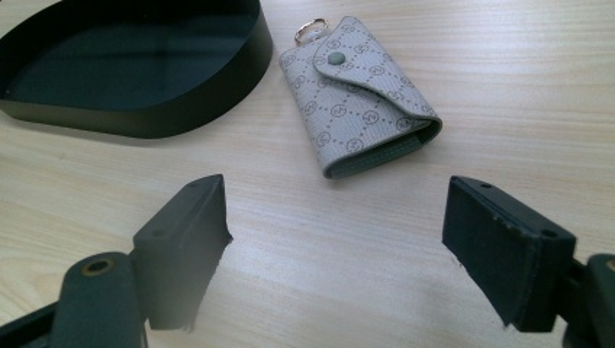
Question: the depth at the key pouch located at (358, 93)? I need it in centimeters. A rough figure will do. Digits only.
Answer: 17

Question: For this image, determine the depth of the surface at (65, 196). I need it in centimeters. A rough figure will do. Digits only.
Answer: 21

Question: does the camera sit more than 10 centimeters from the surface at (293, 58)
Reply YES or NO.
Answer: YES

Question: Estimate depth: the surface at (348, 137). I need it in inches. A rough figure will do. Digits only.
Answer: 6

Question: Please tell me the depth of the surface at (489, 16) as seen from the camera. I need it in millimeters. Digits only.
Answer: 218

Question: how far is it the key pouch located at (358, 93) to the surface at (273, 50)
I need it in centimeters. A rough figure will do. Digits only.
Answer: 11

